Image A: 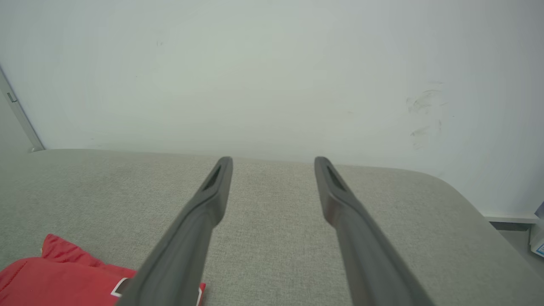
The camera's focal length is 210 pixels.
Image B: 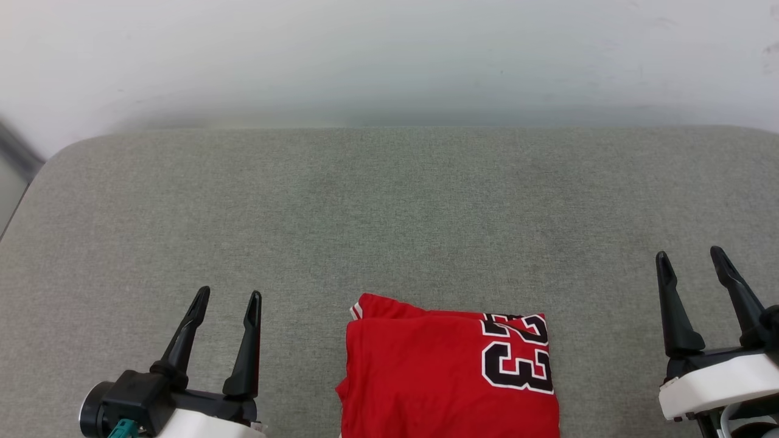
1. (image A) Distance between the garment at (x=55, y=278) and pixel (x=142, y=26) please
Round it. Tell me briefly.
The distance separating the garment at (x=55, y=278) and pixel (x=142, y=26) is roughly 0.61 m.
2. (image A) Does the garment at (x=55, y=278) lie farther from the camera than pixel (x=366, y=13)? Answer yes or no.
no
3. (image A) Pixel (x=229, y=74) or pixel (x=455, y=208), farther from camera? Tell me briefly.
Comparing pixel (x=455, y=208) and pixel (x=229, y=74), the more distant object is pixel (x=229, y=74).
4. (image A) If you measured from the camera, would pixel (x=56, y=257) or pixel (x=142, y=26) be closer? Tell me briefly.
Depth-wise, of pixel (x=56, y=257) and pixel (x=142, y=26), the nearer is pixel (x=56, y=257).
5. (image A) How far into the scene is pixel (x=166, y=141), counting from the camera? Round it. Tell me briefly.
From where the picture was taken, pixel (x=166, y=141) is about 0.72 m away.
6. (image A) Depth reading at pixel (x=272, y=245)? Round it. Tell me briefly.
The distance between the lens and pixel (x=272, y=245) is 0.28 m.
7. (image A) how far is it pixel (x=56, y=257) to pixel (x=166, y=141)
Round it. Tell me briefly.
A straight line from pixel (x=56, y=257) to pixel (x=166, y=141) would be 0.53 m long.
